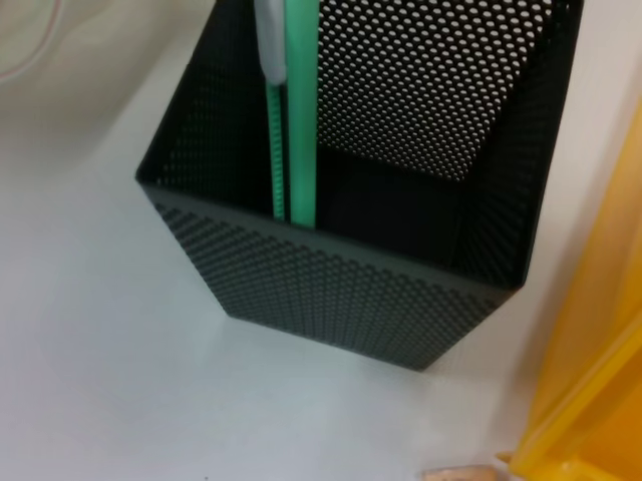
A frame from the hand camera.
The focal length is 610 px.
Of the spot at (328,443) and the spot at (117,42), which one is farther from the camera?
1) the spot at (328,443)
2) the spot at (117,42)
2
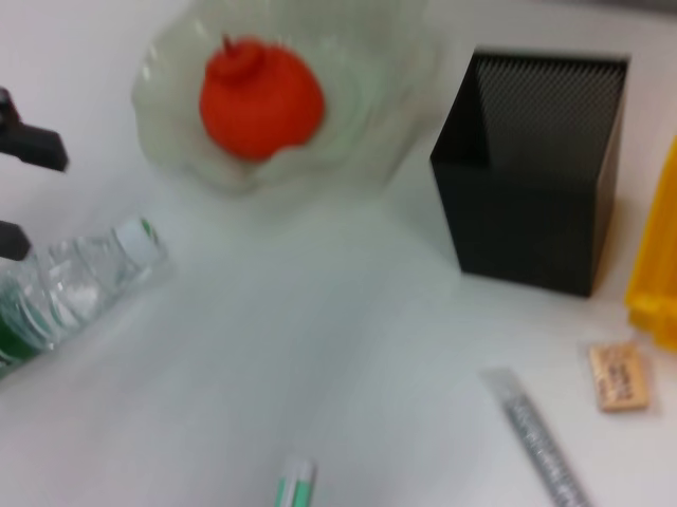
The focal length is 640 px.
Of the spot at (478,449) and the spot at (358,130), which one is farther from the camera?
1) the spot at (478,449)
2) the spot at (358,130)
2
